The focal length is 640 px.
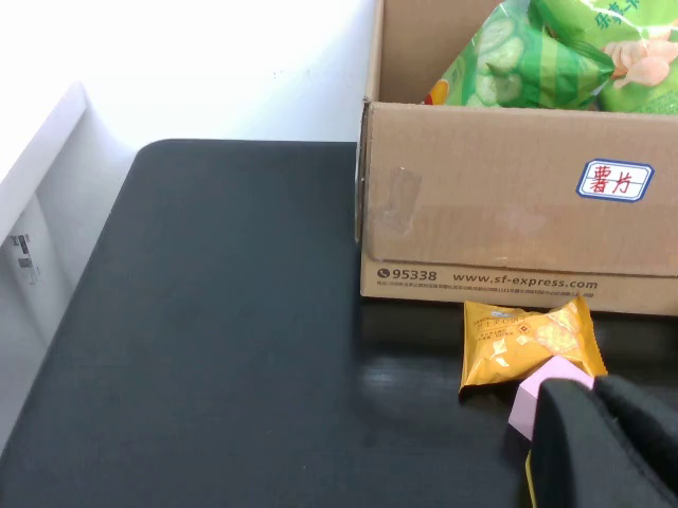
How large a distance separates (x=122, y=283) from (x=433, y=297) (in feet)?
0.71

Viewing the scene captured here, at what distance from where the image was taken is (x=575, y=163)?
0.35 m

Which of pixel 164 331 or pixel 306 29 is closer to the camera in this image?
pixel 164 331

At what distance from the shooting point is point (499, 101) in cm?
38.6

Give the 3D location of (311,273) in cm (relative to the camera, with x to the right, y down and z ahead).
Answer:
(-1.6, 0.8, 45.7)

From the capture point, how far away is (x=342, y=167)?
570 millimetres

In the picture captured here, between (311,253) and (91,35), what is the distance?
0.994ft

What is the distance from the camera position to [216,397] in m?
0.37

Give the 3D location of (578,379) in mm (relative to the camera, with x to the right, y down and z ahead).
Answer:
(132, 64, 349)

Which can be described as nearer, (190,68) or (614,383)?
(614,383)

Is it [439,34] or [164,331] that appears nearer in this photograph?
[164,331]

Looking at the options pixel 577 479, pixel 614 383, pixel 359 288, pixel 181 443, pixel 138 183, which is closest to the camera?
pixel 577 479

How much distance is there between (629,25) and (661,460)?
342 mm

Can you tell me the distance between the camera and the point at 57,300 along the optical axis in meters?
0.67

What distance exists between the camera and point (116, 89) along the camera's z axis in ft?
2.01

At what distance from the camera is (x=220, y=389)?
0.38 meters

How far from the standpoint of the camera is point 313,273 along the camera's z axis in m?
0.46

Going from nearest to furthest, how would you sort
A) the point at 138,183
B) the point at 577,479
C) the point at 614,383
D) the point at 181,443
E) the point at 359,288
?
the point at 577,479 → the point at 614,383 → the point at 181,443 → the point at 359,288 → the point at 138,183

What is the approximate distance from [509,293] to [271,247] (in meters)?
0.17

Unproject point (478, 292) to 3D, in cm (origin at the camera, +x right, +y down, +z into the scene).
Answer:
(9.5, 2.0, 42.4)

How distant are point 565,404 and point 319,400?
283 millimetres

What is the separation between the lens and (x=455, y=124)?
343 millimetres

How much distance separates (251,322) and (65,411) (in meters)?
0.12
